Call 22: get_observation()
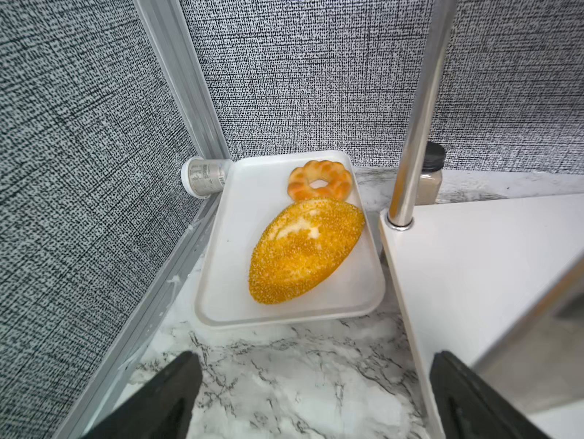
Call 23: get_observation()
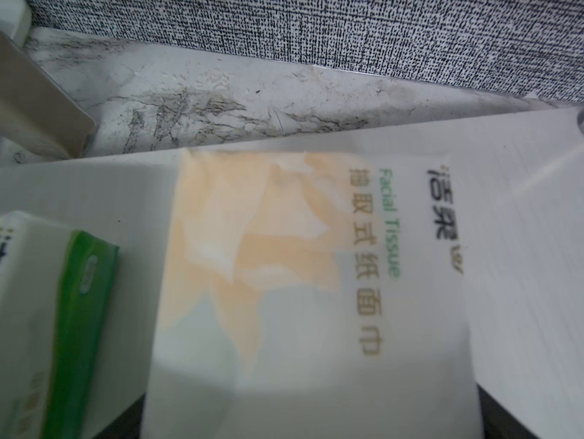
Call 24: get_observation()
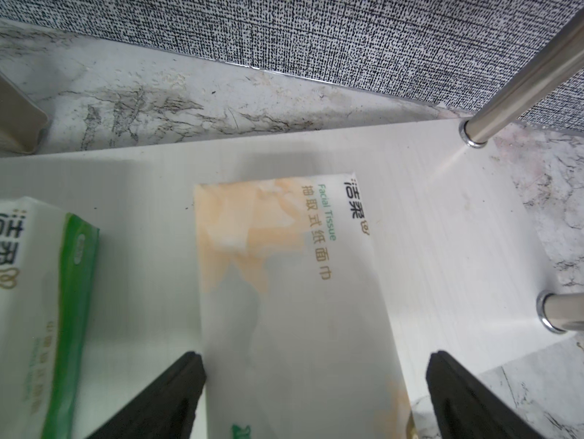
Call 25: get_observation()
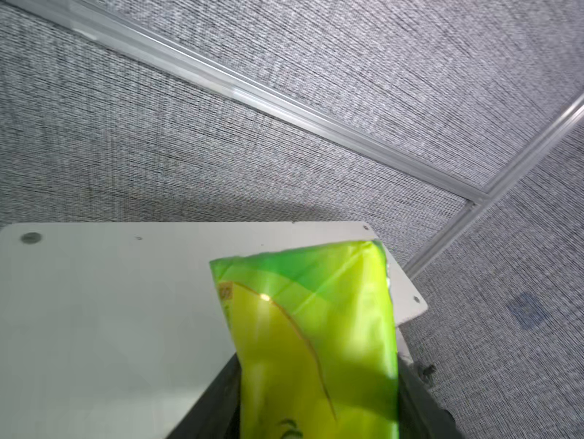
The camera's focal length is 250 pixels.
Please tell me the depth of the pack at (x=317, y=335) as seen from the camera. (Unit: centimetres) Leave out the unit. 7.0
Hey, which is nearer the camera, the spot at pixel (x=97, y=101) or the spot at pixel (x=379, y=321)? spot at pixel (x=379, y=321)
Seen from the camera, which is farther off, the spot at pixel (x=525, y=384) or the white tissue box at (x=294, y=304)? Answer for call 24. spot at pixel (x=525, y=384)
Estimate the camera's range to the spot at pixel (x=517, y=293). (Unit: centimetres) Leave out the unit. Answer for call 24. 17.7
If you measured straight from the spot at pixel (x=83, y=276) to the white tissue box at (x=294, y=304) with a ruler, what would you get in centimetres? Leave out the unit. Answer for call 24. 12.3
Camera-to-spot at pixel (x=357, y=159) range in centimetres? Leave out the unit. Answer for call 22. 45.9
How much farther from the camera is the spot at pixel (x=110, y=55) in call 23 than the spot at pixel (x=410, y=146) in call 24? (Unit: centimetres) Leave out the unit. 6.6
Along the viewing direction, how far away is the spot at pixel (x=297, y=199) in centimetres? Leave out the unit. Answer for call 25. 62.8
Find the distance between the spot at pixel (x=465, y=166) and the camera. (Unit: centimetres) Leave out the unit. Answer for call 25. 64.1
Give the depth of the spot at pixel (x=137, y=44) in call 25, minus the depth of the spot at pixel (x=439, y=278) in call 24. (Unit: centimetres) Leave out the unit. 20.1
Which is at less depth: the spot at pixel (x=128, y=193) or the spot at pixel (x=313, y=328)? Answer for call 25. spot at pixel (x=313, y=328)
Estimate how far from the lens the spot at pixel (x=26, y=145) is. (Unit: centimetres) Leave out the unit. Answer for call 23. 21.3
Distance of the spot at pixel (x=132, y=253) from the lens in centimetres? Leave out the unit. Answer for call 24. 15.5
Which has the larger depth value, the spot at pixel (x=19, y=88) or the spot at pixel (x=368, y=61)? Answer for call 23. spot at pixel (x=368, y=61)
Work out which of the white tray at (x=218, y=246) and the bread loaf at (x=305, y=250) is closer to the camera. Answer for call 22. bread loaf
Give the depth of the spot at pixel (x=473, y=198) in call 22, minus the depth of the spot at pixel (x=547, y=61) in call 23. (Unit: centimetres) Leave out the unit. 10.1
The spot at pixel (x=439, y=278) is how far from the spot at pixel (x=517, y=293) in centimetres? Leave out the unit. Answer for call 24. 6.9
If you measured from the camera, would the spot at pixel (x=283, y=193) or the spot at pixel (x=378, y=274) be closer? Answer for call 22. spot at pixel (x=378, y=274)
